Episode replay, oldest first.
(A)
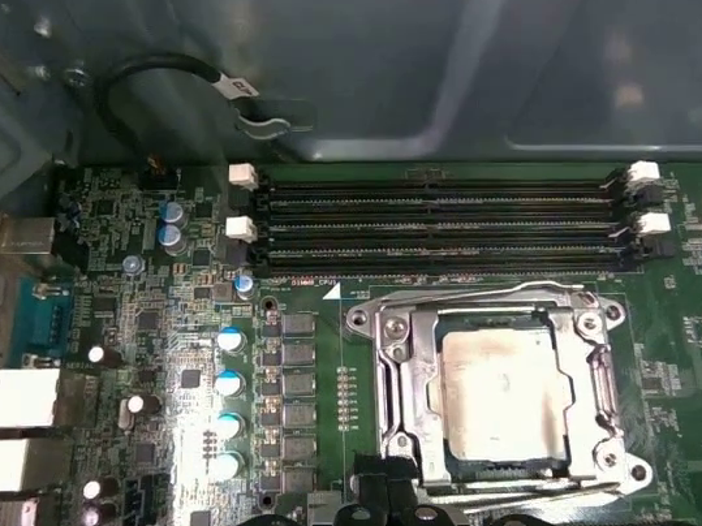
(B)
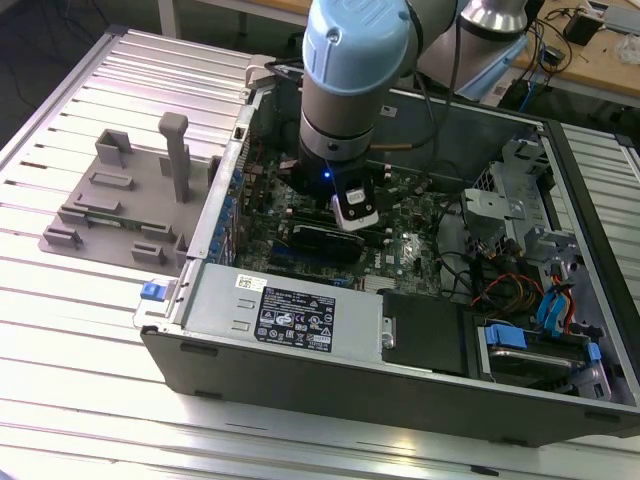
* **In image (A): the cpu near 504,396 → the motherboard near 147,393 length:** 5 in.
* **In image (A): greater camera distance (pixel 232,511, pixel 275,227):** Pixel 275,227.
